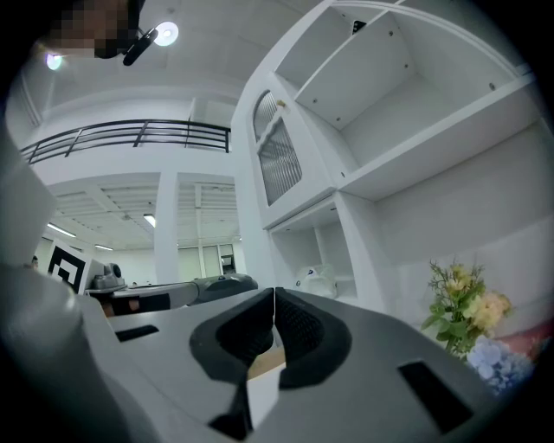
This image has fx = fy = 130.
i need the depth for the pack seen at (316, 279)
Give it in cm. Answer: The camera is 31.5 cm from the pack seen at (316, 279).
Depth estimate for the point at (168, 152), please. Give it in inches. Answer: The point at (168, 152) sits about 51.7 in away.
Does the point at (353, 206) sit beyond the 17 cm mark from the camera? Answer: yes
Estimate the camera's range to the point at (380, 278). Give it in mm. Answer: The point at (380, 278) sits about 240 mm away.
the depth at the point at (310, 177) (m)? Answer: I'd say 0.264 m.
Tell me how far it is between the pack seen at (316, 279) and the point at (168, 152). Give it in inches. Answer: That's roughly 83.8 in.
